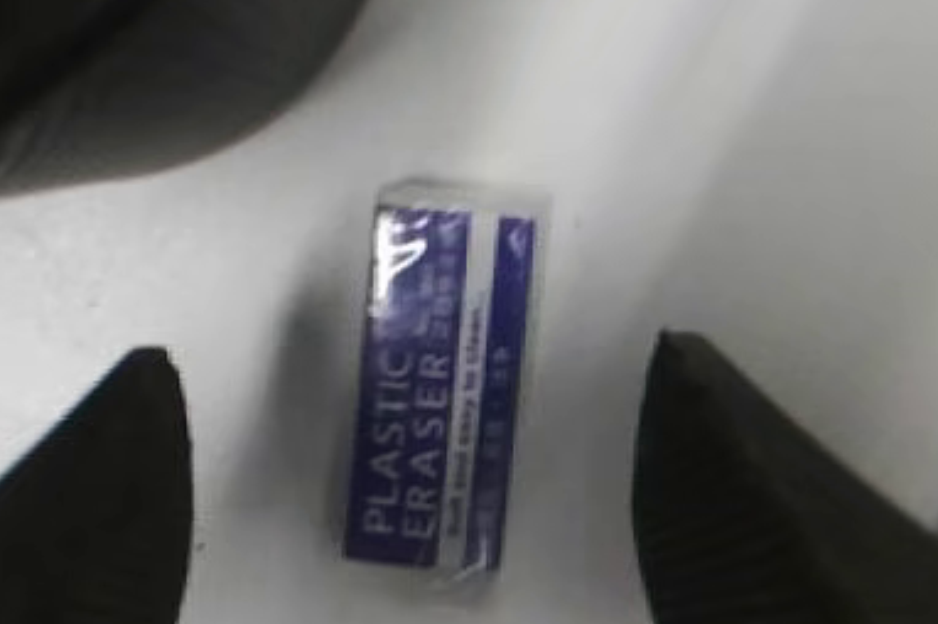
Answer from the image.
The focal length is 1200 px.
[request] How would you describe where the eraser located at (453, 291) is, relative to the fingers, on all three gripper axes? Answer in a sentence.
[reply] Go 0.4 cm to the right, 0.9 cm up and 1.4 cm forward.
